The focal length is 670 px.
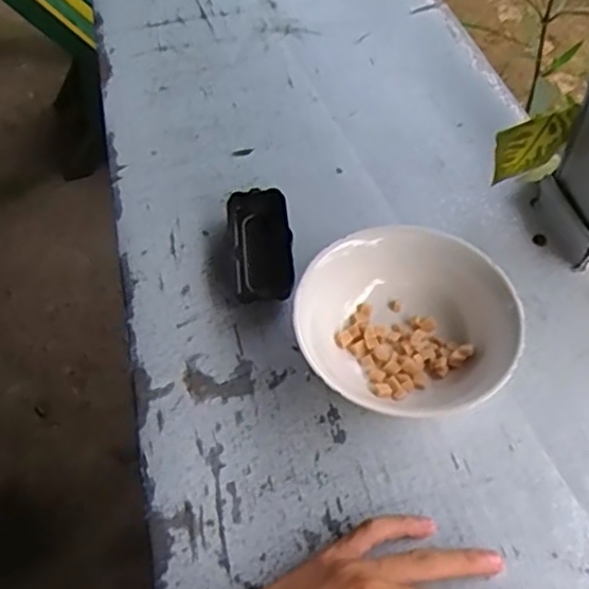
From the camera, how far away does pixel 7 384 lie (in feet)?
4.420

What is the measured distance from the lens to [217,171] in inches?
25.13

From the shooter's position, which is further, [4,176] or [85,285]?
[4,176]

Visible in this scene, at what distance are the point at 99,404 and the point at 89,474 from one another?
150 millimetres

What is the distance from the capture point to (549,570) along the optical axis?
1.398 feet

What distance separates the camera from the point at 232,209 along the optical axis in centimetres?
58.9

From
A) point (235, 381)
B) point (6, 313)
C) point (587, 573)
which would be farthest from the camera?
point (6, 313)

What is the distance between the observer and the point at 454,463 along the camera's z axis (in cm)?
46.7

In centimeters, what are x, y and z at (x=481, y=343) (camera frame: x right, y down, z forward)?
(13.3, 3.4, 48.8)

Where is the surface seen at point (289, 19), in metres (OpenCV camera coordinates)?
(-0.006, -0.336, 0.788)

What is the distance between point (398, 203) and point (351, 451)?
0.791ft

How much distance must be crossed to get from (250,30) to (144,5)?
145 millimetres

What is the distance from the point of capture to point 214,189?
622 millimetres

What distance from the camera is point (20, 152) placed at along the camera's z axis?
5.815ft

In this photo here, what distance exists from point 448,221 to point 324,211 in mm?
110

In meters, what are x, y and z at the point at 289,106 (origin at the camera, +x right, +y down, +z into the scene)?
(-0.006, -0.200, 0.690)

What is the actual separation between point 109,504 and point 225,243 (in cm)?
76.0

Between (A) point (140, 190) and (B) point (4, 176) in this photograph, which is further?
(B) point (4, 176)

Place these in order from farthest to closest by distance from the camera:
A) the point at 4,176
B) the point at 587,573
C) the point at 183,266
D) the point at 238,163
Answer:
the point at 4,176
the point at 238,163
the point at 183,266
the point at 587,573

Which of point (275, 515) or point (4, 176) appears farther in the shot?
point (4, 176)

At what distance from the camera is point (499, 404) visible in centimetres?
48.9

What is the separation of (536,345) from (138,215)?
0.356m

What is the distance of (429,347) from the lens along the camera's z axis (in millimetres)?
503
